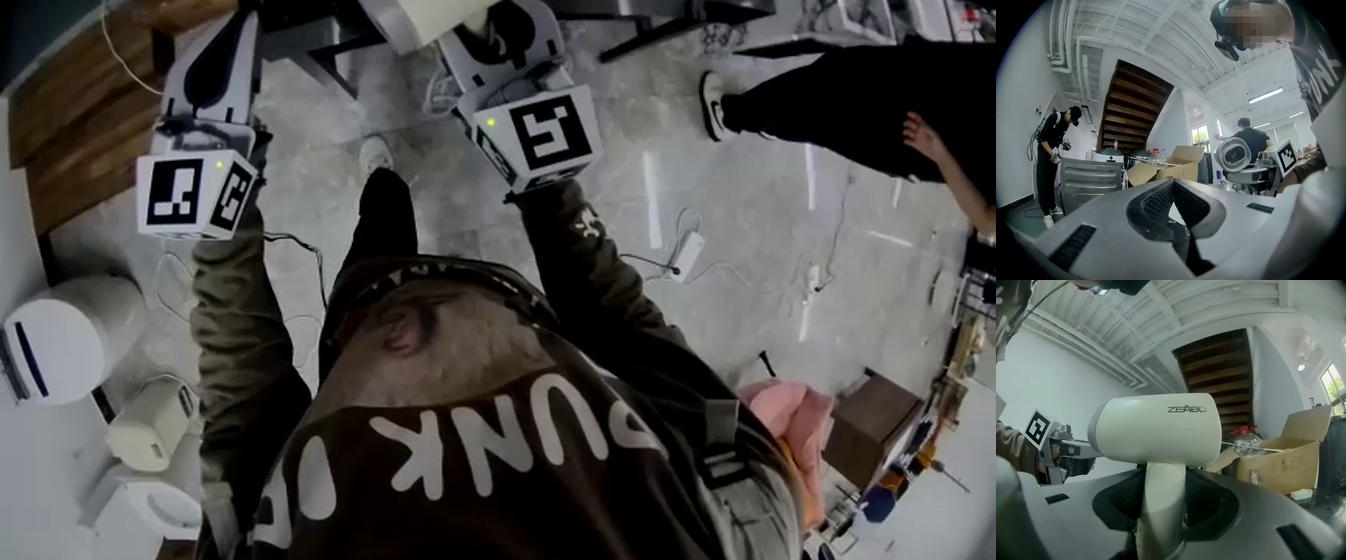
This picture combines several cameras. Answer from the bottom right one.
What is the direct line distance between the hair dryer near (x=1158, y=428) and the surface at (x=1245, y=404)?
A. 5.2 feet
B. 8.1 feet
B
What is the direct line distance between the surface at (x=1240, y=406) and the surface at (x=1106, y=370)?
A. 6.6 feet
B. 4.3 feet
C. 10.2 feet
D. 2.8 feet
C
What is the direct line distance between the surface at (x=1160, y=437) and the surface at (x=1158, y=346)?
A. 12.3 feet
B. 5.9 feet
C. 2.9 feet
B
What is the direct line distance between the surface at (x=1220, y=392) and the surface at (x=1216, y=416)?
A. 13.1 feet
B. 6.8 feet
B
